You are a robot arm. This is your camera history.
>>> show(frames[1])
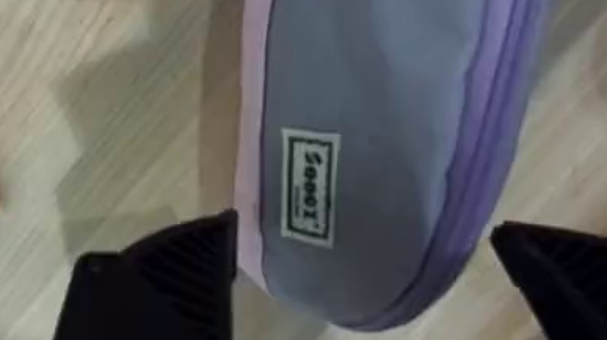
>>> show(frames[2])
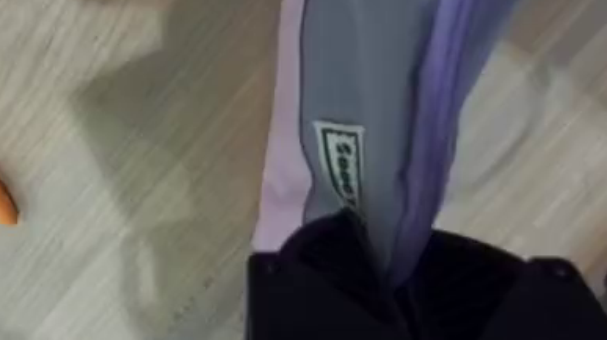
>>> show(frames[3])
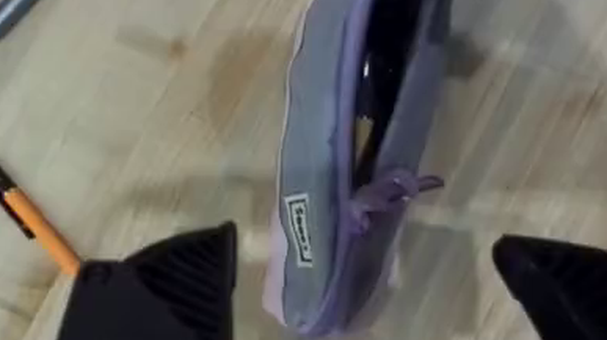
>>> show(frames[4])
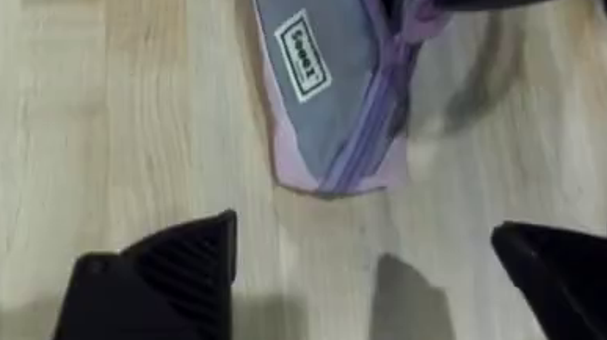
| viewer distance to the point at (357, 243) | 317 millimetres |
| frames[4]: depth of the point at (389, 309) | 311 millimetres |
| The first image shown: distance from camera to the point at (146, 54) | 220 millimetres |
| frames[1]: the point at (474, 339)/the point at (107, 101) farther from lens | the point at (474, 339) |
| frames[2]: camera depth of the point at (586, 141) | 307 millimetres |
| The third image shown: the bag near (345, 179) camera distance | 270 millimetres |
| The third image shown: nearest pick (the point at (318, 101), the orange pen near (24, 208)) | the point at (318, 101) |
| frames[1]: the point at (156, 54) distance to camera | 221 millimetres |
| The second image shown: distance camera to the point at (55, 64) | 213 millimetres |
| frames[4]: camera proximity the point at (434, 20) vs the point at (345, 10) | the point at (434, 20) |
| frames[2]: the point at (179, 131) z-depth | 236 millimetres |
